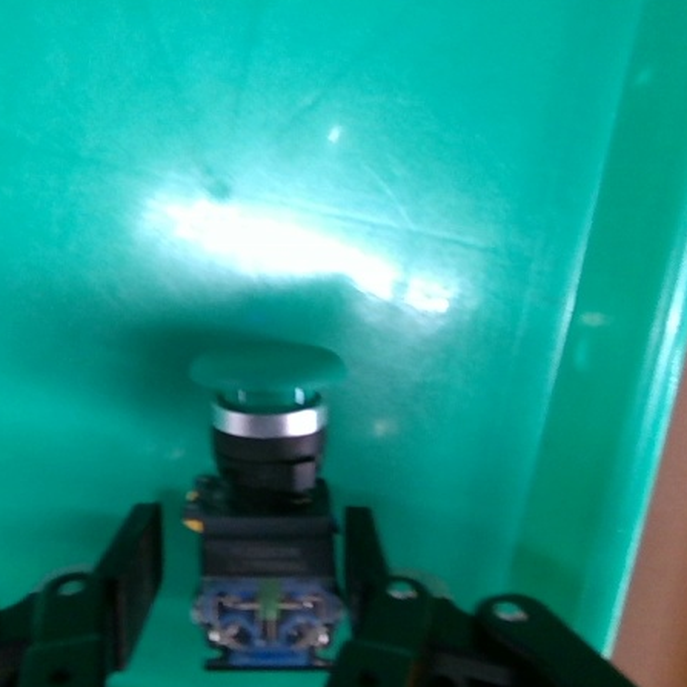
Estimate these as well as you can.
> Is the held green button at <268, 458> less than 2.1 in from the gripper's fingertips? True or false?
true
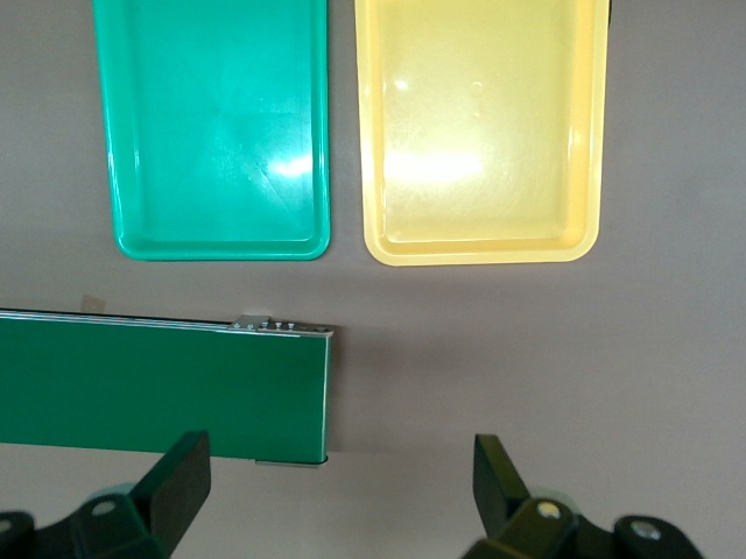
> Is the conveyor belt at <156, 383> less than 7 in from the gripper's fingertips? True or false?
false
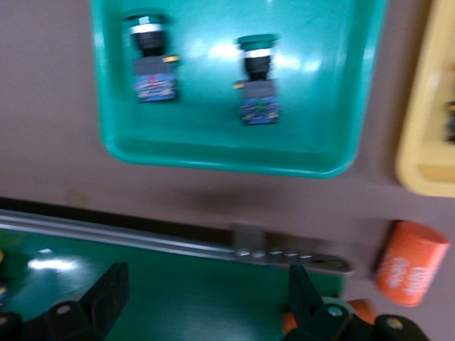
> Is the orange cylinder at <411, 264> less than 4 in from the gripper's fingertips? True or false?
false
